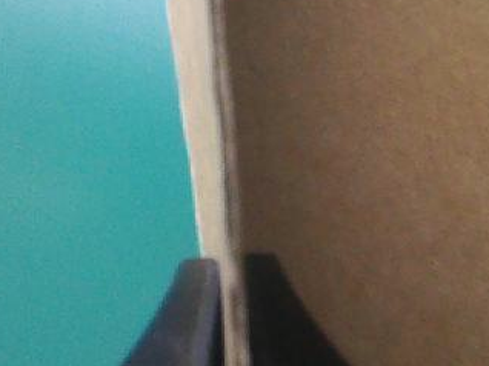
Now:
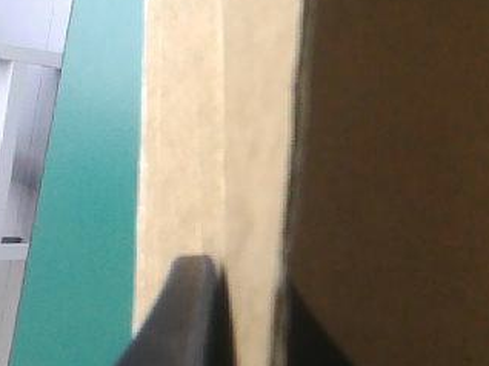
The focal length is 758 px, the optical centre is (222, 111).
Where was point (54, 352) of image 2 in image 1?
out of view
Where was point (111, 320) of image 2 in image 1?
[64, 182]
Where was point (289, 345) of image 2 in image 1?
on the gripper
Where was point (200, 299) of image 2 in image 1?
on the gripper
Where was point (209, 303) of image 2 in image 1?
on the gripper
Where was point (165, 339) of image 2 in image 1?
on the gripper
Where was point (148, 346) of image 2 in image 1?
on the gripper
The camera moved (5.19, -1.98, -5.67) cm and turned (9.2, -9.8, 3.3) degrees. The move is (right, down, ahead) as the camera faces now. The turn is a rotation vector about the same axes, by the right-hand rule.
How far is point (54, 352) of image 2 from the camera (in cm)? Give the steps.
Match in image 1: out of view, so can't triangulate
Depth by eye ~ 46.0 cm
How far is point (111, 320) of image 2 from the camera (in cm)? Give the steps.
Match in image 1: (64, 182)
Lens distortion: small
With the camera's turn undone = (64, 182) rotated by (-9.2, 9.8, -3.3) degrees = (201, 311)
Parallax in x = 201 - 111 = 90 px
Pixels from centre = 201 - 222 = -21 px
Depth = (focal length * move right - pixels from centre * move ahead) / parallax = (758 * 5.19 - (-21) * (-5.67)) / 90 = (3934.02 - 119.07) / 90 = 3814.95 / 90 = 42.4 cm
